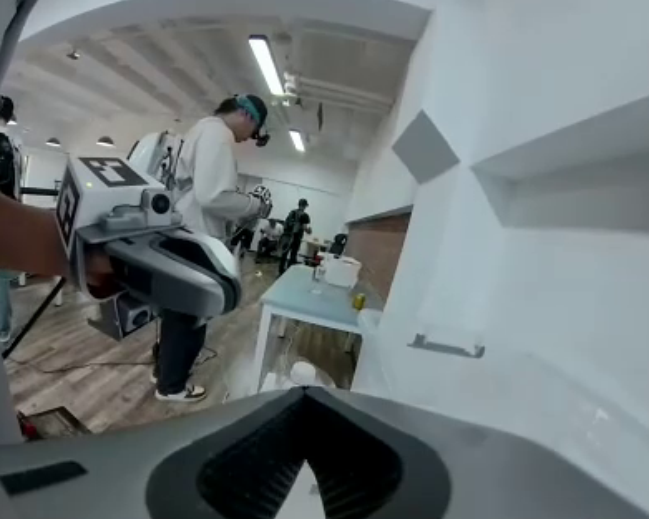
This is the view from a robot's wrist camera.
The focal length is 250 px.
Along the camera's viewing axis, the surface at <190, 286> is 14.6 cm out.
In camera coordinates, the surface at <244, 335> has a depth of 197.9 cm.
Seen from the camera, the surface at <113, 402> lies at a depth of 90.2 cm.
